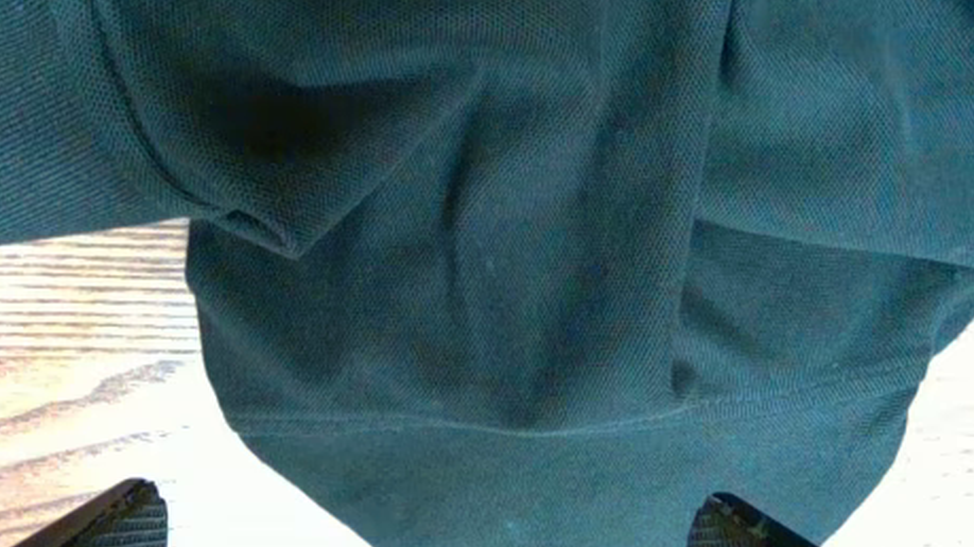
Is moving up or moving down in the wrist cam view what aims the gripper at the fabric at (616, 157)? up
Estimate the distance from the camera to the fabric. 5.8 inches
Is the fabric to the gripper's left or to its right? right
